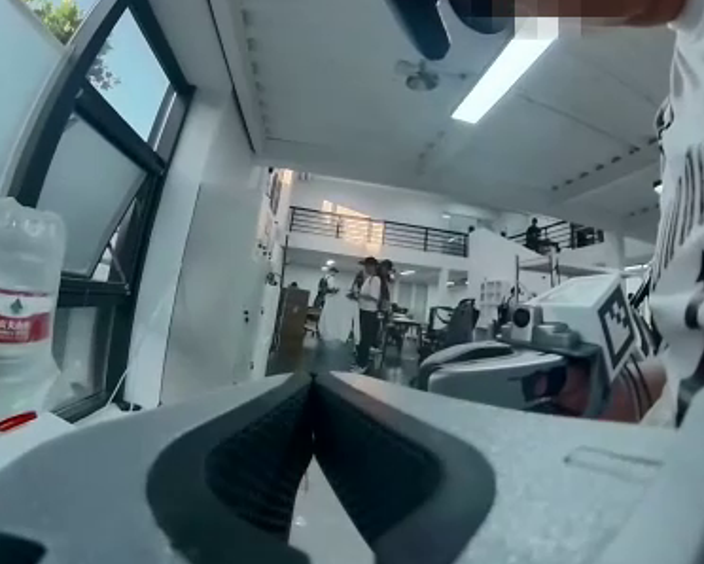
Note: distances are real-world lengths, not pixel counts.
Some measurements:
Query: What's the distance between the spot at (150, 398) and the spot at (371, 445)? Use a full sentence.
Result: distance from the spot at (150, 398) to the spot at (371, 445) is roughly 200 cm
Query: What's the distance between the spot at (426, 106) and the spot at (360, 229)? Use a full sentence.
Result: distance from the spot at (426, 106) to the spot at (360, 229) is roughly 278 cm
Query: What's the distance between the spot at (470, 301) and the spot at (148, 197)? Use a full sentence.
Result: distance from the spot at (470, 301) to the spot at (148, 197) is roughly 368 cm
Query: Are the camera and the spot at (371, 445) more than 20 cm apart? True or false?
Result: false
